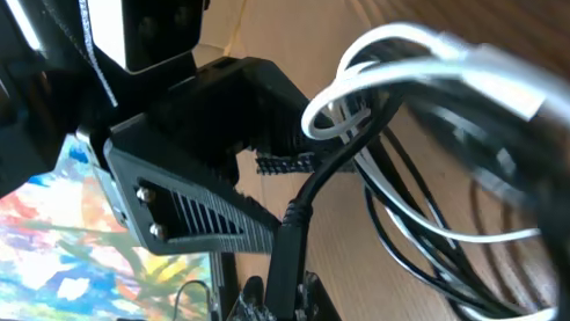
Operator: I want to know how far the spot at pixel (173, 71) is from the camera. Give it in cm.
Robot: Looks like 19.7 cm.
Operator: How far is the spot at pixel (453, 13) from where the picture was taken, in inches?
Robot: Around 9.4 in.
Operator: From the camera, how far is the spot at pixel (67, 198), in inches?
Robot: Looks like 38.9 in.
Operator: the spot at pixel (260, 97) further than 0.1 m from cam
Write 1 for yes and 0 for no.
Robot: 1
